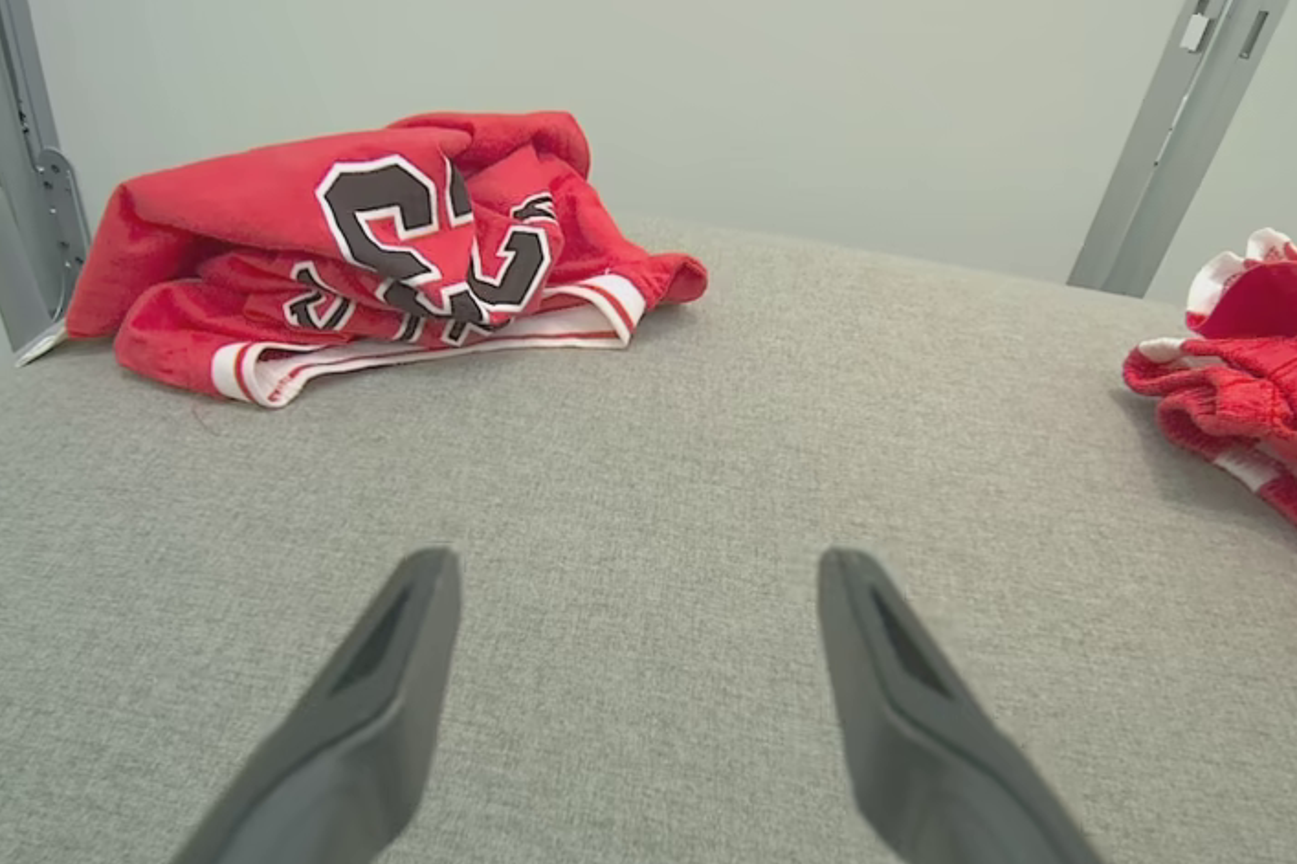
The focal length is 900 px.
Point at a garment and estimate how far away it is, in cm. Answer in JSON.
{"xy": [402, 243], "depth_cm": 32.5}
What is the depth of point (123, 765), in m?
0.218
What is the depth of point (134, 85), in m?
0.820
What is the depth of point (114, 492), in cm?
28.6
